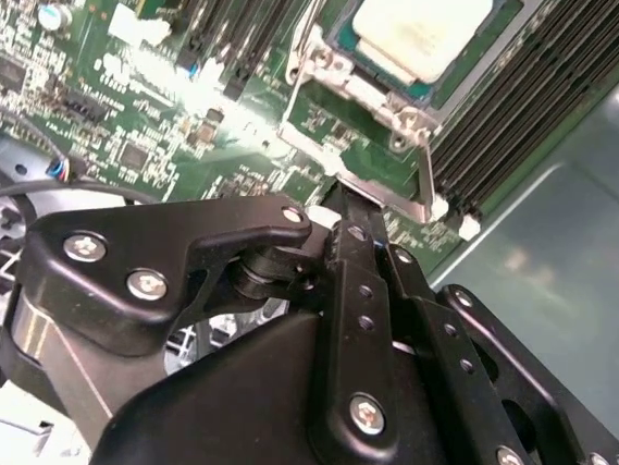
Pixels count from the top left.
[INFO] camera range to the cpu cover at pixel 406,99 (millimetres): 183
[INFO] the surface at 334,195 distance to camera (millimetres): 159
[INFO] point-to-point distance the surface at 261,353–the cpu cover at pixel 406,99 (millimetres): 143
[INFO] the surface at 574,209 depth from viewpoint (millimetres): 175
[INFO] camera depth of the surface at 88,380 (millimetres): 62
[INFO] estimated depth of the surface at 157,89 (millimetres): 188
